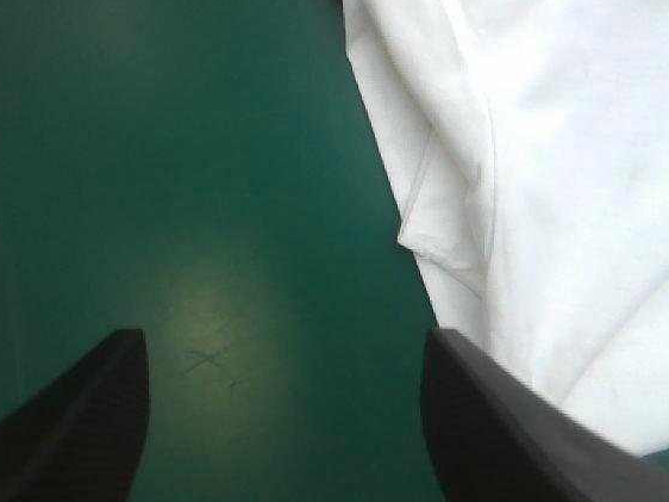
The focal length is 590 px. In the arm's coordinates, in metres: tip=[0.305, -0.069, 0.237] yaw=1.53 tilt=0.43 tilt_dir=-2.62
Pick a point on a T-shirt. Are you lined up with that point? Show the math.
T-shirt: at (511, 76)
Going straight down, the gripper lands at: (367, 278)
Error right in the image ≈ 0.065 m
Error up in the image ≈ 0.087 m
Image right, in the arm's axes = (cos(yaw), sin(yaw)) = (cos(1.53), sin(1.53)) = (0.041, 0.999)
Image up, in the arm's axes = (-sin(yaw), cos(yaw)) = (-0.999, 0.041)
Move = error right × image right + error up × image up = 0.065 × (0.041, 0.999) + 0.087 × (-0.999, 0.041) = (-0.084, 0.069) m
Target = tip + move = (0.305, -0.069) + (-0.084, 0.069) = (0.221, 0.000) m
Length of the move = √((-0.084)² + 0.069²) = 0.109 m
Lined up (within 0.02 m)? 0.109 ≥ 0.02, so no
